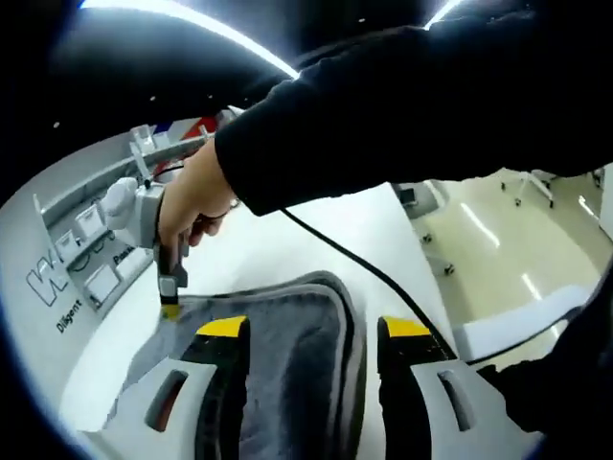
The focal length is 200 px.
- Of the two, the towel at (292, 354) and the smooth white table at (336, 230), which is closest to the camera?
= towel
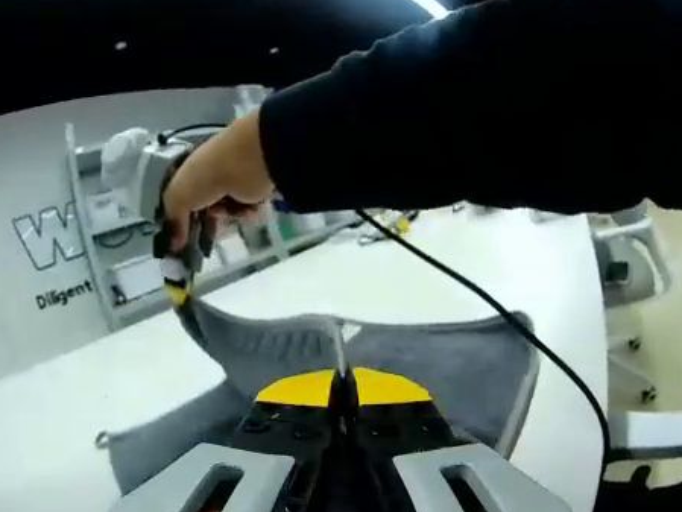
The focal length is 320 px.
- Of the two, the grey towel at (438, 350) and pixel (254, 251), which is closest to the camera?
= grey towel at (438, 350)
